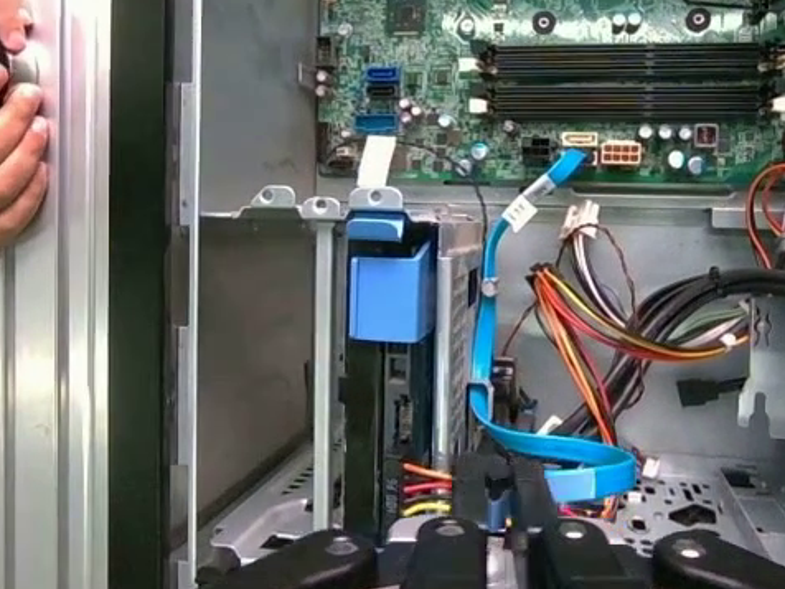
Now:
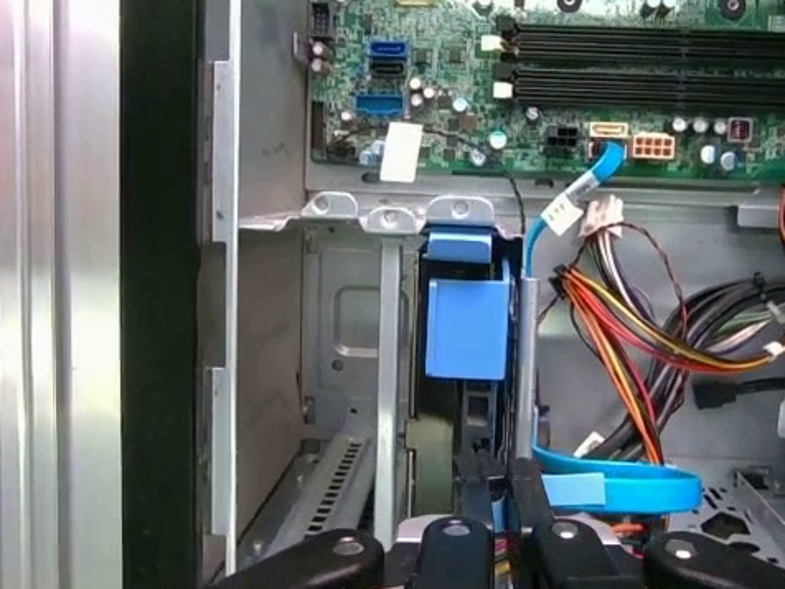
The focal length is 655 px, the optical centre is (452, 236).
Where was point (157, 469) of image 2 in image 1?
[134, 407]
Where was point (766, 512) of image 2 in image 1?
[734, 504]
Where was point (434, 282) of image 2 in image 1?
[356, 259]
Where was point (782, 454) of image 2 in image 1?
[770, 454]
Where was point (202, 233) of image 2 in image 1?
[170, 218]
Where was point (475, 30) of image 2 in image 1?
[460, 54]
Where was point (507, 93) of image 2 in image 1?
[482, 108]
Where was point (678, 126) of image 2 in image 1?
[645, 133]
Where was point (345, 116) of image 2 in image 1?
[345, 134]
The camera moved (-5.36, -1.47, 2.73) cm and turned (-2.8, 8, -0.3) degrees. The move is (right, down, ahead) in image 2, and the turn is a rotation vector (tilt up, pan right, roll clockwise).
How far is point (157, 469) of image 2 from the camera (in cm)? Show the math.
Match in image 1: (134, 407)
Lens distortion: small
Corrected for the turn = (134, 407) rotated by (2.8, -8, 0.3) degrees = (16, 384)
Parallax in x = 16 - 157 = -141 px
Pixels from centre = 16 - 452 = -436 px
Depth = (focal length · move right - pixels from centre · move ahead) / parallax = (655 · (-5.36) - (-436) · 2.73) / (-141) = (-3510.8 - (-1190.28)) / (-141) = -2320.52 / (-141) = 16.5 cm
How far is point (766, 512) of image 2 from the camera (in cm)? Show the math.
Match in image 1: (734, 504)
Lens distortion: small
Corrected for the turn = (734, 504) rotated by (2.8, -8, 0.3) degrees = (626, 457)
Parallax in x = 626 - 766 = -140 px
Pixels from centre = 626 - 452 = 174 px
Depth = (focal length · move right - pixels from centre · move ahead) / parallax = (655 · (-5.36) - 174 · 2.73) / (-140) = (-3510.8 - 475.02) / (-140) = -3985.82 / (-140) = 28.5 cm
